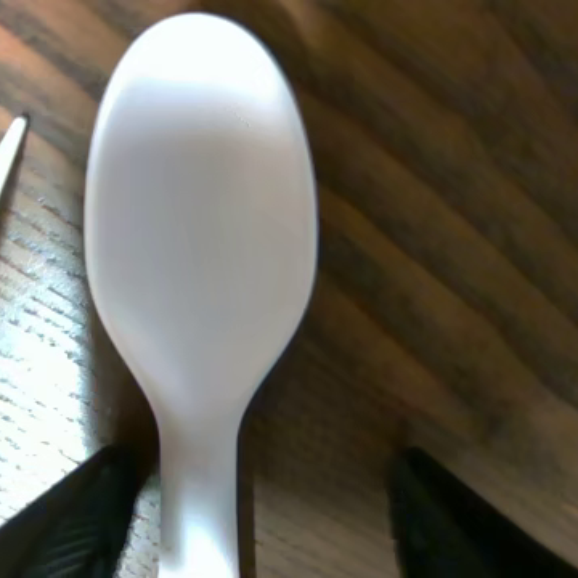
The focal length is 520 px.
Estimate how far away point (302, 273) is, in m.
0.078
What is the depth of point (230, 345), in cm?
7.9
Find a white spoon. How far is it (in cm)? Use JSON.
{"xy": [199, 201], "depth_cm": 7.3}
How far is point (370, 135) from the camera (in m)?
0.080
